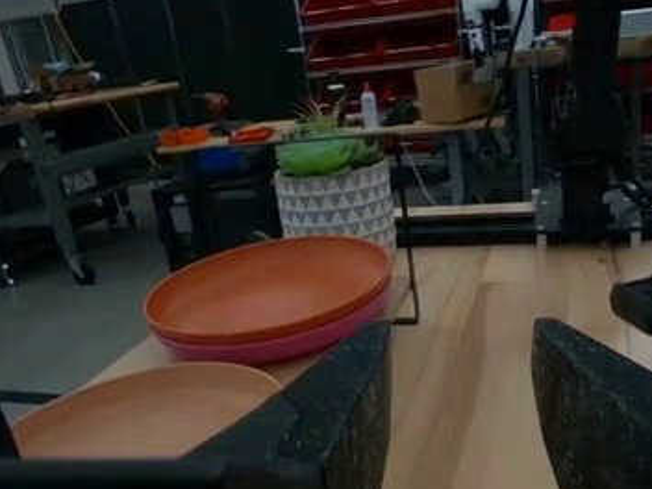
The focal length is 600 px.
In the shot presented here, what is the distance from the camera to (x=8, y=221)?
13.119 ft

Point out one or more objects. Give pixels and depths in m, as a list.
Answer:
- magenta plate (256, 347): 0.444 m

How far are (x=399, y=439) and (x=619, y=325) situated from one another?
9.04 inches

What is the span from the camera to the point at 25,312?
3.568m

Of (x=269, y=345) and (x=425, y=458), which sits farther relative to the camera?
(x=269, y=345)

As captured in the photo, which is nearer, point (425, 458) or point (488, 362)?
point (425, 458)

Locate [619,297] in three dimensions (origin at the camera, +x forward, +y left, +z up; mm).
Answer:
(345, -180, -32)

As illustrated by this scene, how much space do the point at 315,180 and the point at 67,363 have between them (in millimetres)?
2529

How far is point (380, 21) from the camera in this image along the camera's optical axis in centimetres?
342.6

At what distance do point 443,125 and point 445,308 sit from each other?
83.65 inches

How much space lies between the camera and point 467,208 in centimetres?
85.0

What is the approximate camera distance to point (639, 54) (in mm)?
2317

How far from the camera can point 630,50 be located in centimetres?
231.9

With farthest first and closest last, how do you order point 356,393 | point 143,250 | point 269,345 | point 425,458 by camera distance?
point 143,250, point 269,345, point 425,458, point 356,393

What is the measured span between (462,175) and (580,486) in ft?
10.445

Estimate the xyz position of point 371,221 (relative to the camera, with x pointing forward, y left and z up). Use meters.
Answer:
(0.683, -0.054, 0.026)

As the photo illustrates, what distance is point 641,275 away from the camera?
57.0 centimetres

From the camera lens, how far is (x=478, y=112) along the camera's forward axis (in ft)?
8.715
